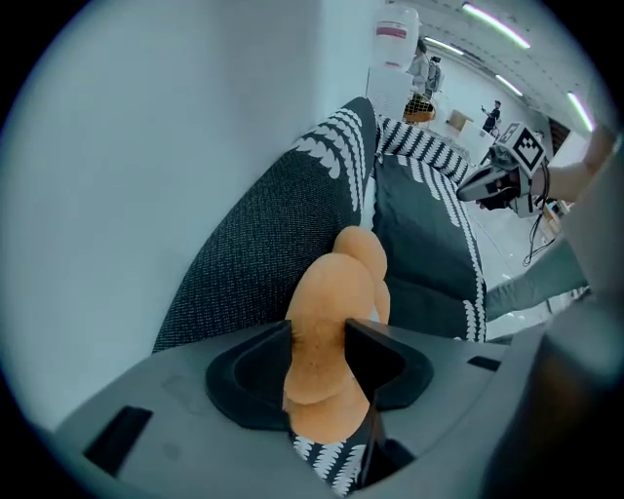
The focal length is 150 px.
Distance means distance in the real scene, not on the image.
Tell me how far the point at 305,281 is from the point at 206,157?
108 mm

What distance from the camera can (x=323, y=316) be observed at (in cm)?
9.7

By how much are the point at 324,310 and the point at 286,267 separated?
0.045m

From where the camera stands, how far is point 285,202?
124 mm

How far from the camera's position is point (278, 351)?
0.242ft

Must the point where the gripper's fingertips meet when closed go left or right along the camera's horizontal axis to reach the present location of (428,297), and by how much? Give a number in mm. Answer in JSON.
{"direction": "right", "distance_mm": 293}

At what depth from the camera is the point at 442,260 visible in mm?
376

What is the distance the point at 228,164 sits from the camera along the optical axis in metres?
0.088

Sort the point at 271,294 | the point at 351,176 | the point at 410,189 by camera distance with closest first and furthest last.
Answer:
1. the point at 271,294
2. the point at 351,176
3. the point at 410,189

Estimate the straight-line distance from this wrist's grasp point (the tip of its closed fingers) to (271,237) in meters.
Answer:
0.076

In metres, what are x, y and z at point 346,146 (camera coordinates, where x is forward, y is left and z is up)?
(0.220, -0.054, 0.179)

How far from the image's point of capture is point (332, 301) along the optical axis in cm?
10.1

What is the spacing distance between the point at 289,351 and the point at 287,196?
12.2cm

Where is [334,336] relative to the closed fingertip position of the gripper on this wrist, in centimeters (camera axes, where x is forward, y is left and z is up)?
(-1.5, -0.6, -0.8)

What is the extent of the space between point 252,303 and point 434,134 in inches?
39.63

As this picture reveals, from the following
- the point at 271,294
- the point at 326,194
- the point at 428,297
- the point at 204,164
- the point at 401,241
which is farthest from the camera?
the point at 401,241

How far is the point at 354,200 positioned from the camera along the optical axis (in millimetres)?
291

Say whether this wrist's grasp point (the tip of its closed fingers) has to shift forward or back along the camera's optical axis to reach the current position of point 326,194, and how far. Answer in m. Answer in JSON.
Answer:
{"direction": "forward", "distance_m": 0.054}

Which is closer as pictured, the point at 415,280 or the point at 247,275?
the point at 247,275

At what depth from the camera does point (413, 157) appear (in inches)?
24.41

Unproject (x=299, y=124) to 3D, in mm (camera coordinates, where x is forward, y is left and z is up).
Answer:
(154, 20, 161)

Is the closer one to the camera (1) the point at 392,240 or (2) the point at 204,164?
(2) the point at 204,164

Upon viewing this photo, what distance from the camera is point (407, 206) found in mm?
476

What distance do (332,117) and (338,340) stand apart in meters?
0.353

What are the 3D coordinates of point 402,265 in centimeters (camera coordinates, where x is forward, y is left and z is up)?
(37.9, -24.4, -4.3)

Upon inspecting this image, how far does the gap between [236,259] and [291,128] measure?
15.9cm
